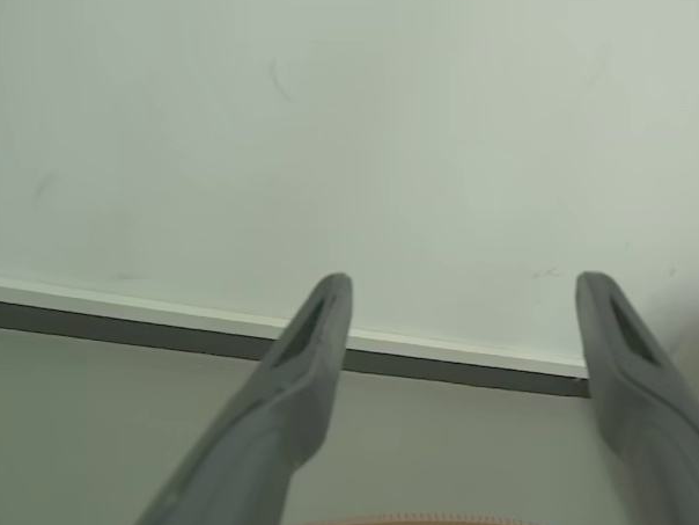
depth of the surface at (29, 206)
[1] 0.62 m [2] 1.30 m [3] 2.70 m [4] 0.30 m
[1] 0.62 m
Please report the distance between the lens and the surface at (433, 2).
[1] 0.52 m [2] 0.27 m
[1] 0.52 m
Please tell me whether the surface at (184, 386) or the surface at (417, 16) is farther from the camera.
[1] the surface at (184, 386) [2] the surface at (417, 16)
[1] the surface at (184, 386)
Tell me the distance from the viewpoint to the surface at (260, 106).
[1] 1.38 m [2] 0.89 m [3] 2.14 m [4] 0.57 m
[4] 0.57 m
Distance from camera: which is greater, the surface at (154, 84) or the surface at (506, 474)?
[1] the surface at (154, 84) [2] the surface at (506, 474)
[2] the surface at (506, 474)
